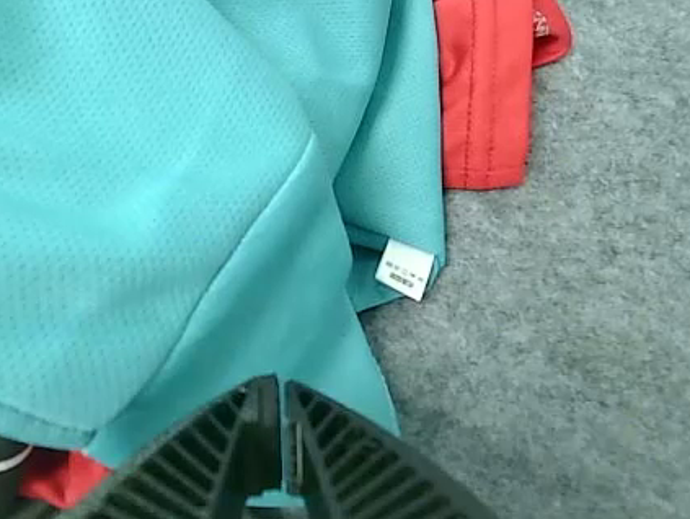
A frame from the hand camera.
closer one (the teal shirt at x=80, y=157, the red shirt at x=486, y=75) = the teal shirt
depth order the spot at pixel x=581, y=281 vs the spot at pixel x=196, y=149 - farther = the spot at pixel x=581, y=281
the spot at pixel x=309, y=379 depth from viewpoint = 16.0 cm
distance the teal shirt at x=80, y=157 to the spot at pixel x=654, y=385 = 16.0 cm
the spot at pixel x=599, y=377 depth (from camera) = 20.2 cm
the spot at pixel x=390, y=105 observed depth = 20.3 cm
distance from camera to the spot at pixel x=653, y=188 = 23.0 cm
